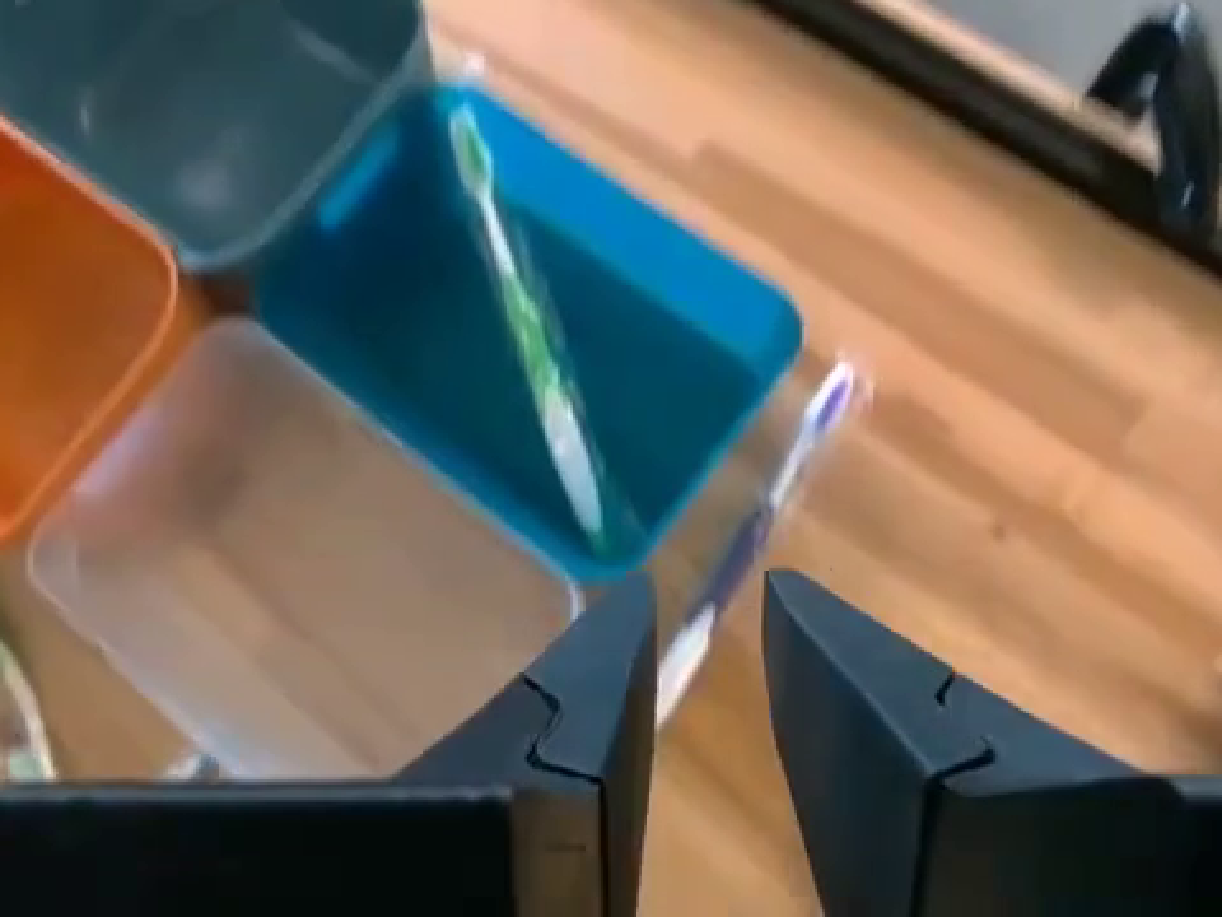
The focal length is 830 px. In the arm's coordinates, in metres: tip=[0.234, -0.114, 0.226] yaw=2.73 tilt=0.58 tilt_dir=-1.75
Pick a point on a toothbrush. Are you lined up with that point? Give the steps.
Toothbrush: at (594, 505)
Spot straight below the gripper: (755, 623)
Gap right in the picture ≈ -0.065 m
Gap up in the picture ≈ 0.048 m
Picture right, in the arm's axes = (cos(yaw), sin(yaw)) = (cos(2.73), sin(2.73)) = (-0.916, 0.400)
Picture up, in the arm's axes = (-sin(yaw), cos(yaw)) = (-0.400, -0.916)
Move = gap right · picture right + gap up · picture up = -0.065 · (-0.916, 0.400) + 0.048 · (-0.400, -0.916) = (0.040, -0.070) m
Goal = tip + move = (0.234, -0.114) + (0.040, -0.070) = (0.274, -0.184) m
Length of the move = √(0.040² + (-0.070)²) = 0.081 m
Lined up (within 0.02 m)? 0.081 ≥ 0.02, so no
